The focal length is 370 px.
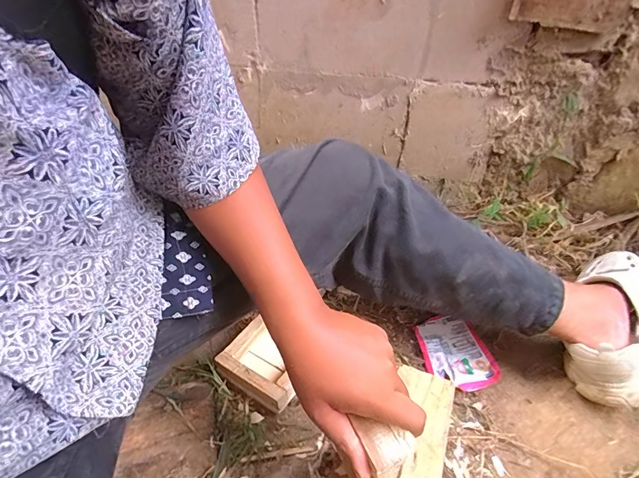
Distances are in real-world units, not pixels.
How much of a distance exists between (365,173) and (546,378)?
417mm

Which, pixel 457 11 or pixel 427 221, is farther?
pixel 457 11

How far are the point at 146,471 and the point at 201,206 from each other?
0.34 m

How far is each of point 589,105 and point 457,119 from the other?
24.0 centimetres

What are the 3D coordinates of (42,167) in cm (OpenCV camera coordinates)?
(-15.2, -3.9, 20.2)

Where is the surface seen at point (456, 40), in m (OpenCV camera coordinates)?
(0.238, -0.346, 0.643)

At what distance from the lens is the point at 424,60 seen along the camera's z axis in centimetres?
66.8

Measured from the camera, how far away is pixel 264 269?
0.34 meters

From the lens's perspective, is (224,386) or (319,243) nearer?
(319,243)

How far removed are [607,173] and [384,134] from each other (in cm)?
46.3

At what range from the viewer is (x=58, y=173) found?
0.21 m

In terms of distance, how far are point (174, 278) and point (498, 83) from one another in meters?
0.66

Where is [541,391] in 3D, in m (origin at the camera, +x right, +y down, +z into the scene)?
(0.324, 0.223, 0.538)

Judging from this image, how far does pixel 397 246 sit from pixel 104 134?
13.98 inches

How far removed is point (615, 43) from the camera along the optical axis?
630 mm

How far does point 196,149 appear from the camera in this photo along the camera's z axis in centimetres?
30.1

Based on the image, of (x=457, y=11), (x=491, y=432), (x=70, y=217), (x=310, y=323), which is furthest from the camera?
(x=457, y=11)

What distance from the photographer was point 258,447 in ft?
1.58

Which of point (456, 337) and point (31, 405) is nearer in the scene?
point (31, 405)

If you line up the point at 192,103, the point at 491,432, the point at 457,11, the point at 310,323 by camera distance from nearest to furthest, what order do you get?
the point at 192,103 → the point at 310,323 → the point at 491,432 → the point at 457,11

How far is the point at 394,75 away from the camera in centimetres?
68.5

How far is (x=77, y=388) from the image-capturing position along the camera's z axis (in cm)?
26.2

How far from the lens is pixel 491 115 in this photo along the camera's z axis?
71.8 centimetres
